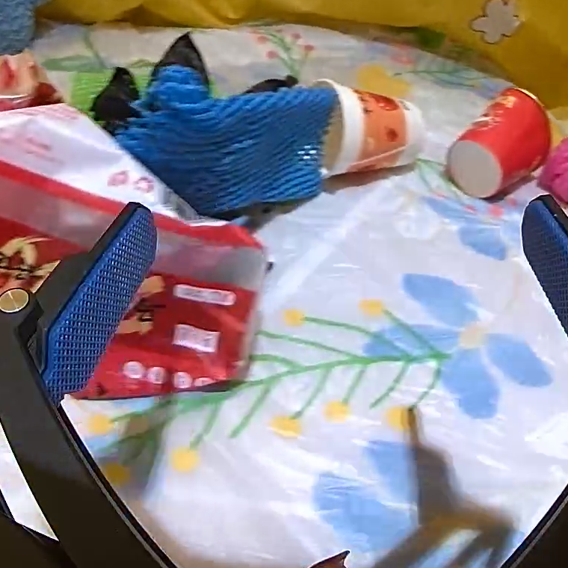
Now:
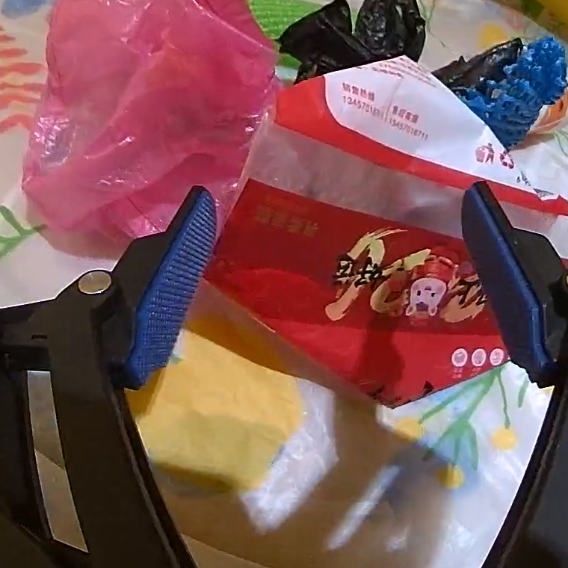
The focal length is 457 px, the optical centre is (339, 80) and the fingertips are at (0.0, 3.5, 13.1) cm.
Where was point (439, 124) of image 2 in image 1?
[73, 153]
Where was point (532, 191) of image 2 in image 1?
[174, 216]
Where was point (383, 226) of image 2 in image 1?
[31, 233]
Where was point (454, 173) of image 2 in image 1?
[88, 195]
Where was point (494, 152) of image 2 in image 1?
[129, 178]
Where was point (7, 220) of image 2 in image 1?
out of view
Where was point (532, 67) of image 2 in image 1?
[155, 98]
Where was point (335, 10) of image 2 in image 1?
[119, 79]
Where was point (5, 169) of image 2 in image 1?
out of view
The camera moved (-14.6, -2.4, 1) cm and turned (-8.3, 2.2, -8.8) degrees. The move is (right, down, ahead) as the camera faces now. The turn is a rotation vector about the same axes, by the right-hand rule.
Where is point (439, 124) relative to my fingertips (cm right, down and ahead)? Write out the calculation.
Match in image 1: (73, 153)
Lens distortion: too large to triangulate
Depth by eye ~ 13.9 cm
Right of the camera = (x - centre x) * depth / focal length = (439 - 339) * 13.9 / 457 = 3.0 cm
Down from the camera = (y - centre y) * depth / focal length = (124 - 80) * 13.9 / 457 = 1.3 cm
Offset = (right, down, depth) - fingertips = (3.0, 1.3, 13.9) - (0.0, 3.5, 13.1) = (3.0, -2.2, 0.8) cm
Is that point where the fingertips would close? no
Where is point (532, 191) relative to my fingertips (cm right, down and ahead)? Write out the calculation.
Match in image 1: (174, 216)
Lens distortion: too large to triangulate
Depth by eye ~ 15.8 cm
Right of the camera ~ 7.3 cm
Down from the camera ~ 4.2 cm
Offset = (right, down, depth) - fingertips = (7.3, 4.2, 15.8) - (0.0, 3.5, 13.1) = (7.3, 0.7, 2.7) cm
Is that point where the fingertips would close? no
